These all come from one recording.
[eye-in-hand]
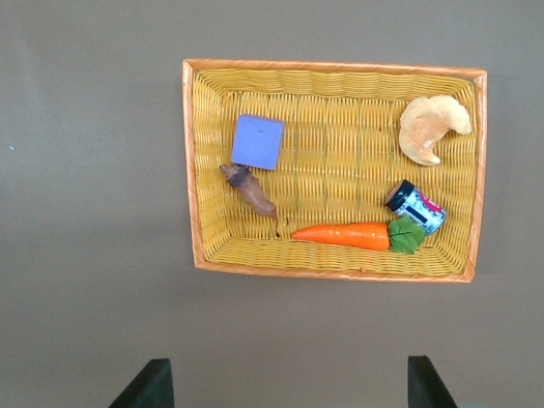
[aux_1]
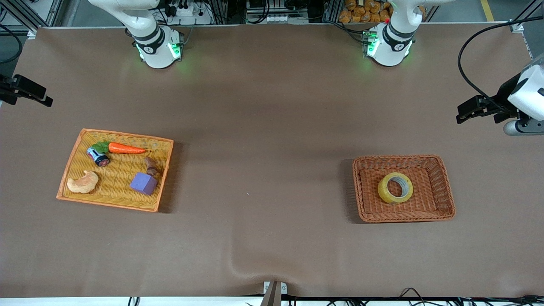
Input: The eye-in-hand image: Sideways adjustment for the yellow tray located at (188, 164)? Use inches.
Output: left by 6.1
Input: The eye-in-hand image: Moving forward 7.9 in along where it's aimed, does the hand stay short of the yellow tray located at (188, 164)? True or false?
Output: true
